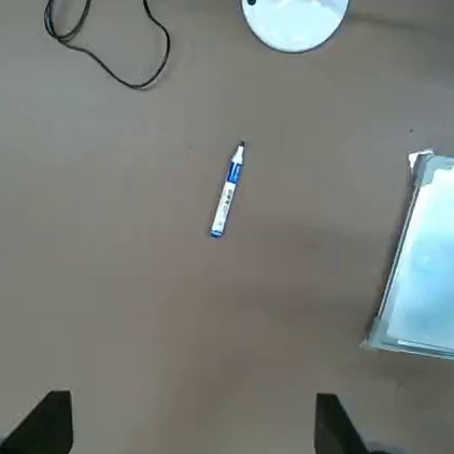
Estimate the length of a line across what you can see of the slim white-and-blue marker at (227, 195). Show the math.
Real span ≈ 13.7 cm
Opposite edges: (215, 237), (243, 142)
Apparent span = √((243 − 215)² + (237 − 142)²) = 99 px
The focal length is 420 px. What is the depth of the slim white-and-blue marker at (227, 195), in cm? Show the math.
Distance = focal length × real span ÷ apparent span = 420 × 13.7 ÷ 99 = 58.1 cm
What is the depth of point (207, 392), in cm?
66.1
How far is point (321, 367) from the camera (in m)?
0.66
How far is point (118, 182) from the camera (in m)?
0.58
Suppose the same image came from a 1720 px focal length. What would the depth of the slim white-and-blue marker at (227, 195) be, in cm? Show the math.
Distance = focal length × real span ÷ apparent span = 1720 × 13.7 ÷ 99 = 238.0 cm
